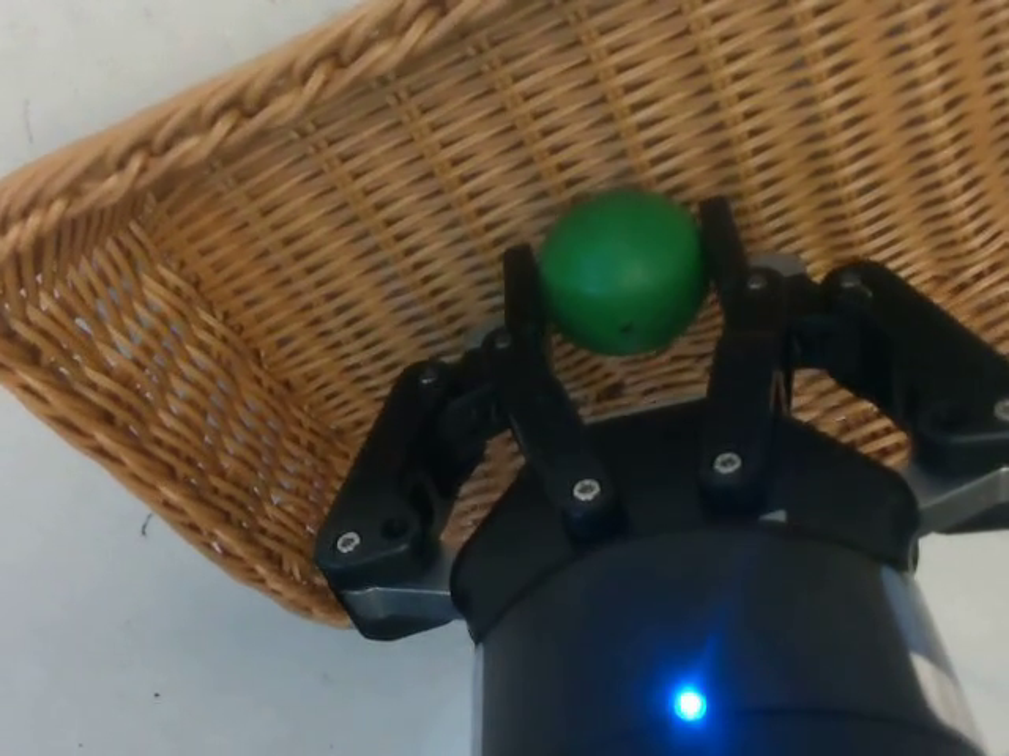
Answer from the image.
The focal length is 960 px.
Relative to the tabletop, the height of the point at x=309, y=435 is 2.0 cm.
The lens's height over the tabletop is 25.4 cm.
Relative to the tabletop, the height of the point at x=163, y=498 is 6.3 cm.
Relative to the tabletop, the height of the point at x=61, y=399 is 6.6 cm.
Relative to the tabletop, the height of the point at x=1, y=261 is 6.7 cm.
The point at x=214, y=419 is 3.9 cm above the tabletop.
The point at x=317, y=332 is 1.5 cm above the tabletop.
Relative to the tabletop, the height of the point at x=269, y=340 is 1.6 cm.
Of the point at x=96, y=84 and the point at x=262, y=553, the point at x=96, y=84 is lower.
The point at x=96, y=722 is 0.0 cm above the tabletop.
